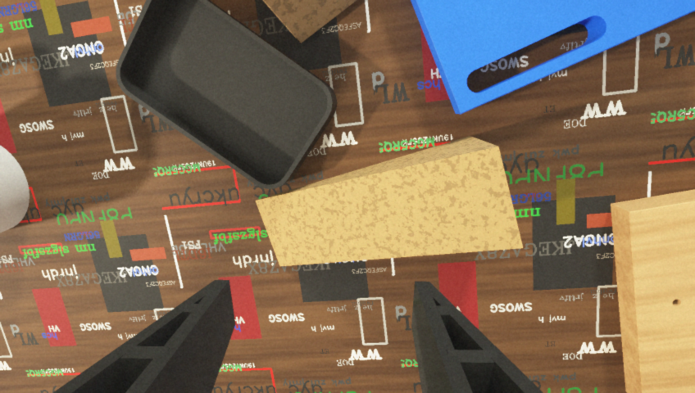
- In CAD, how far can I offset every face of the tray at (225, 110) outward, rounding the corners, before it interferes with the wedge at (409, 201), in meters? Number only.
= 0.006
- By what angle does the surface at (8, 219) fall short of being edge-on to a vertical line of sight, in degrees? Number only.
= 6
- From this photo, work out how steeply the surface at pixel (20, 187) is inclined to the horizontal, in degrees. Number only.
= 83
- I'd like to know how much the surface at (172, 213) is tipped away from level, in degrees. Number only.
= 0
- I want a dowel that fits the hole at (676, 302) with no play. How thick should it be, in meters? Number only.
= 0.004
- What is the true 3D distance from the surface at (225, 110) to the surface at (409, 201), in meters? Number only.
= 0.129
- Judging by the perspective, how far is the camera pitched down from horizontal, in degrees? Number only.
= 75
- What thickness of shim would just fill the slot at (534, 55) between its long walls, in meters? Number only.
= 0.012
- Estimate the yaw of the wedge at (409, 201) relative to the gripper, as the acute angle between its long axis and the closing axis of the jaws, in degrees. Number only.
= 18
